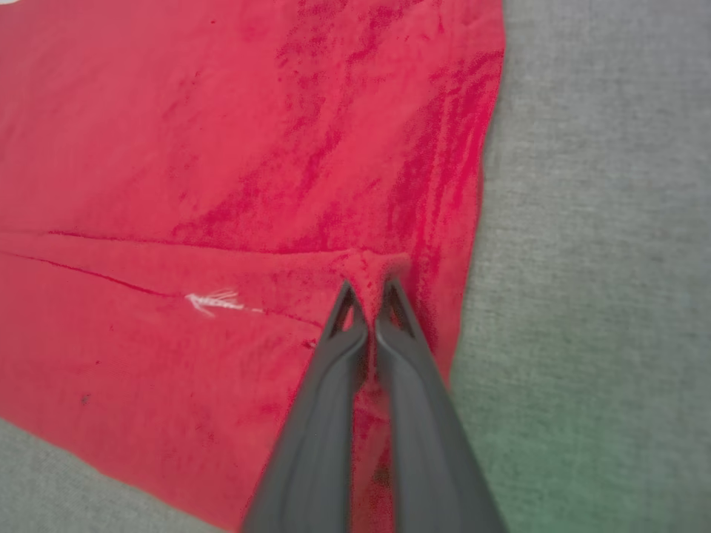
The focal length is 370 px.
What's the depth of the spot at <591, 360> in this frame (m)? Digits only. 0.093
What depth does the camera see the grey fabric cushion seen at <672, 221> at (m)? Digits only. 0.096
Along the viewing direction, how far away is the spot at <666, 60> (m)? Digits only. 0.110
